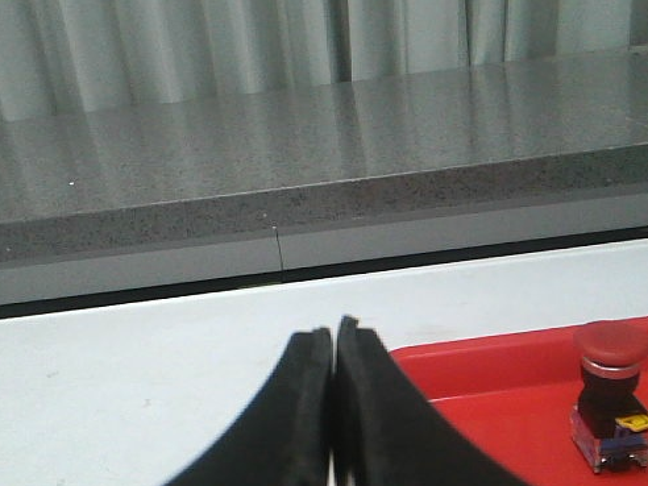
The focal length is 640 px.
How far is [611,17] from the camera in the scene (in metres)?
1.17

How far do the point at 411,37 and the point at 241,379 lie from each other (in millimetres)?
872

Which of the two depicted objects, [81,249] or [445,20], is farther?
[445,20]

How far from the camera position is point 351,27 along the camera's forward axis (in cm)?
115.7

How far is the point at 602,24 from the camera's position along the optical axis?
3.871 feet

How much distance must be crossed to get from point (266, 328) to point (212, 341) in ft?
0.15

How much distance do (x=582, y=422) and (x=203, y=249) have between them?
1.281 ft

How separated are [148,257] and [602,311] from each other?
1.365 ft

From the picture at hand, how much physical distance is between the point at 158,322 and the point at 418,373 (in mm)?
272

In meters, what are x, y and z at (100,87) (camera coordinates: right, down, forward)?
(-0.407, -0.284, 1.182)

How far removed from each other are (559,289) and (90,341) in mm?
417

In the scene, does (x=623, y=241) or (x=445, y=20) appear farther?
(x=445, y=20)

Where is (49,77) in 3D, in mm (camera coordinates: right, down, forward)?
(-503, -305, 1190)

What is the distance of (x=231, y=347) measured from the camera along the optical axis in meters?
0.55

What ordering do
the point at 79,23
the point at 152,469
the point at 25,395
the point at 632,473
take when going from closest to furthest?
the point at 632,473 → the point at 152,469 → the point at 25,395 → the point at 79,23

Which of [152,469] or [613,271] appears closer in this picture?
[152,469]

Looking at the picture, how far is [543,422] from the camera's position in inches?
15.99

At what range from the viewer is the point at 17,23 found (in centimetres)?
113.4

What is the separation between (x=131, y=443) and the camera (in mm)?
447

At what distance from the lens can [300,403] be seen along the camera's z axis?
90mm

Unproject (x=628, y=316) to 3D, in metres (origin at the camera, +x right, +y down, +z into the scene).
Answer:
(0.242, 0.058, 0.516)

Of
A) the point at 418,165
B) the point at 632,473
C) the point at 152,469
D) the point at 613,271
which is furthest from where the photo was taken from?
the point at 418,165

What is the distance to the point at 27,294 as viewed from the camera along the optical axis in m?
0.65
